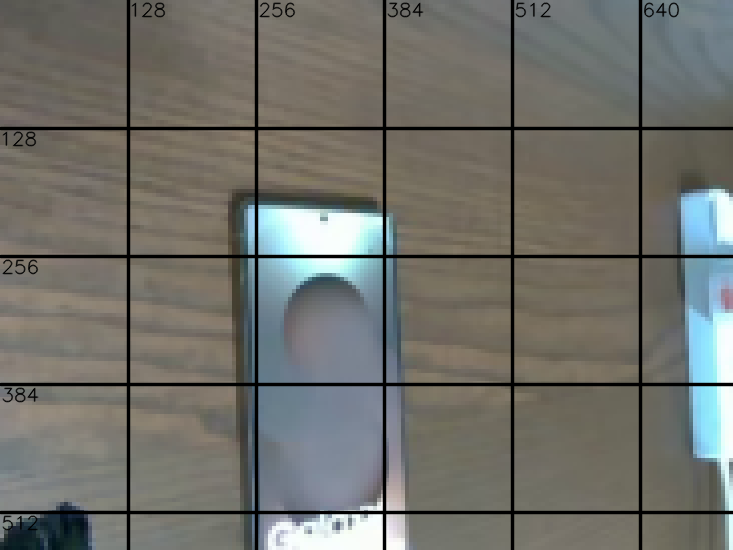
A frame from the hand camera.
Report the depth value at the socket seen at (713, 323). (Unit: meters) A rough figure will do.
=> 0.54 m.
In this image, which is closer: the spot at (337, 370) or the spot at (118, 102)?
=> The spot at (118, 102).
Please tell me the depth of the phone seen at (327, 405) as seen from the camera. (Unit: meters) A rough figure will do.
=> 0.31 m.
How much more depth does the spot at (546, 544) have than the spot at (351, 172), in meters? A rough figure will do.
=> 0.07 m.
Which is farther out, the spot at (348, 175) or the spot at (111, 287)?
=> The spot at (348, 175).
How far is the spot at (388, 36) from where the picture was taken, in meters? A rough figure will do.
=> 0.37 m.
